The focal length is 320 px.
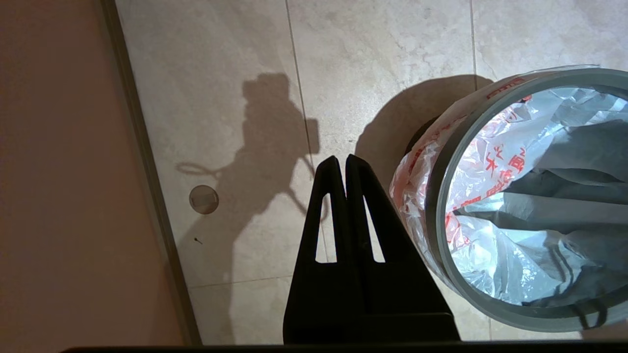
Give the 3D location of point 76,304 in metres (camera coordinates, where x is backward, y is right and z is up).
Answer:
(-0.411, -0.309, -0.163)

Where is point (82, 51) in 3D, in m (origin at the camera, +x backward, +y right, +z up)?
(-0.506, -0.370, 0.204)

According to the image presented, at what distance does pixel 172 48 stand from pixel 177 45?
0.01 meters

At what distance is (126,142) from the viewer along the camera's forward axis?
57.2 cm

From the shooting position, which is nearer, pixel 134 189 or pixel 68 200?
pixel 68 200

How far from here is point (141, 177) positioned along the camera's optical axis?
1.952 ft

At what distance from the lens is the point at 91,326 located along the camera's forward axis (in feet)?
1.40

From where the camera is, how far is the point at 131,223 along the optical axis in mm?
550

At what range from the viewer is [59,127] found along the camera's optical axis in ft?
1.43

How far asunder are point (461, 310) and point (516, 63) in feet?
1.62

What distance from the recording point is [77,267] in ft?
1.39

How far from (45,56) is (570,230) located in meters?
0.71

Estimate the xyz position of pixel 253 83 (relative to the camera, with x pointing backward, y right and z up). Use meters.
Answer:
(-0.602, -0.113, 0.183)

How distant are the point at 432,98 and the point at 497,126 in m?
0.27

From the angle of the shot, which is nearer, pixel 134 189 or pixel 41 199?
pixel 41 199

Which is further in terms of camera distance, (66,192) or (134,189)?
(134,189)

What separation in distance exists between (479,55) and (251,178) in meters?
0.48

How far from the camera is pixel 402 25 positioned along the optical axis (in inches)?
22.34

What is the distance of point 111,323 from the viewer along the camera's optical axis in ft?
1.52

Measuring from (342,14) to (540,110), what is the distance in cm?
38.0

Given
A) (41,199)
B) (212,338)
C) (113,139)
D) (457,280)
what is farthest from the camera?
(212,338)

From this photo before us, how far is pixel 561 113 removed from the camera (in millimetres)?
334

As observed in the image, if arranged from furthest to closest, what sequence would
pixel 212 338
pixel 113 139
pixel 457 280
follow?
1. pixel 212 338
2. pixel 113 139
3. pixel 457 280
